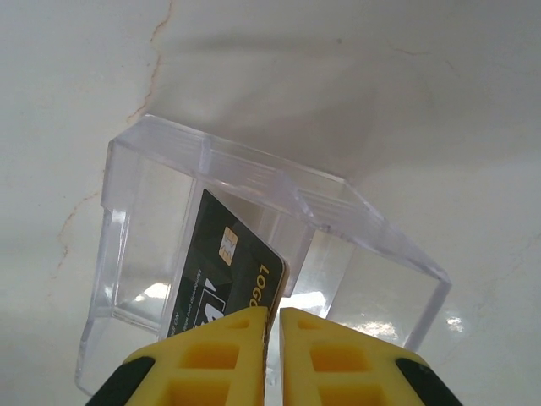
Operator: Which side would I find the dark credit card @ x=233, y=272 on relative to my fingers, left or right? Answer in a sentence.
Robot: Compared with the jaws, the dark credit card @ x=233, y=272 is off to the left.
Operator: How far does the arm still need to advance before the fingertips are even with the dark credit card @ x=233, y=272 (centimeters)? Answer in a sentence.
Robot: The remaining forward travel before the fingers are even with the dark credit card @ x=233, y=272 is 1.8 centimeters.
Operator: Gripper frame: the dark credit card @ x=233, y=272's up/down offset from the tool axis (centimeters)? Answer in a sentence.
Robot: Viewed through the wrist-mounted camera, the dark credit card @ x=233, y=272 is displaced vertically from the gripper's boresight by 0.3 centimeters up.
